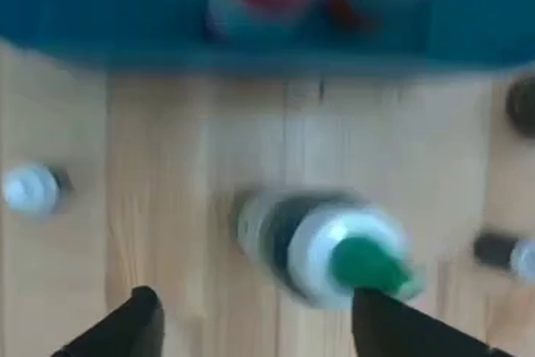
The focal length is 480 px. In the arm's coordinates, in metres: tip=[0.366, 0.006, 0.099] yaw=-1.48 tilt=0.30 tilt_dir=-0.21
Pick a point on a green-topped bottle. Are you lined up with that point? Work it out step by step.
Green-topped bottle: pixel (331, 250)
Where the gripper would land: (214, 245)
Error right in the image ≈ 0.019 m
Error up in the image ≈ 0.010 m
Image right, in the arm's axes = (cos(yaw), sin(yaw)) = (cos(-1.48), sin(-1.48)) = (0.091, -0.996)
Image up, in the arm's axes = (-sin(yaw), cos(yaw)) = (0.996, 0.091)
Move = error right × image right + error up × image up = 0.019 × (0.091, -0.996) + 0.010 × (0.996, 0.091) = (0.012, -0.018) m
New position = tip + move = (0.366, 0.006) + (0.012, -0.018) = (0.378, -0.012) m
Distance to move = √(0.012² + (-0.018)²) = 0.022 m
Lined up (within 0.02 m)? 0.022 ≥ 0.02, so no
